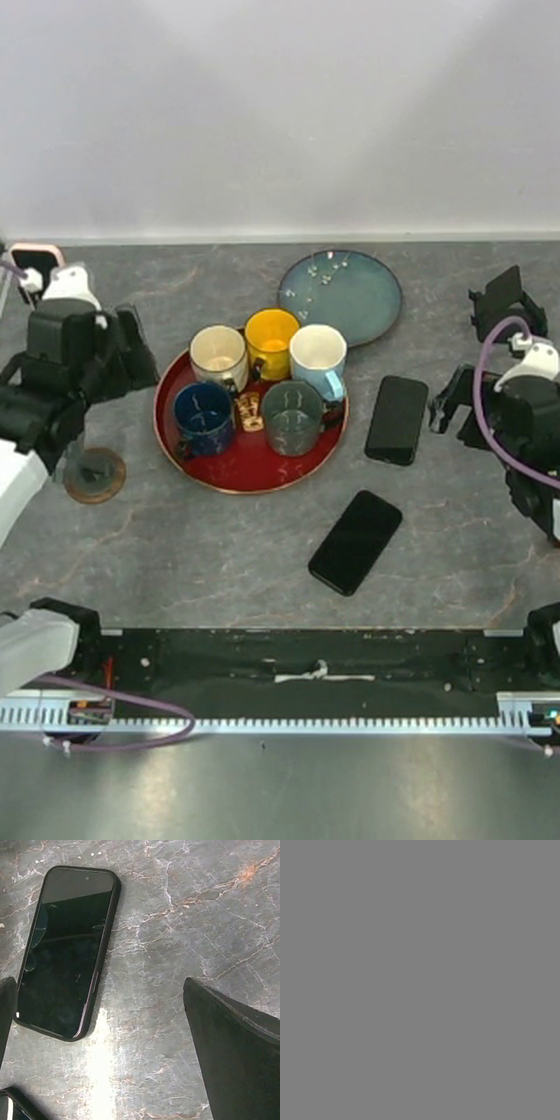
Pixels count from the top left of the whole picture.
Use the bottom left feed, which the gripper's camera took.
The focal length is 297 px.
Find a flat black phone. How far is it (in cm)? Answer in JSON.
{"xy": [67, 952], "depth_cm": 25.9}
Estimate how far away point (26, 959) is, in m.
0.27
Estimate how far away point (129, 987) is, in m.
0.25
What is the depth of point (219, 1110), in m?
0.11
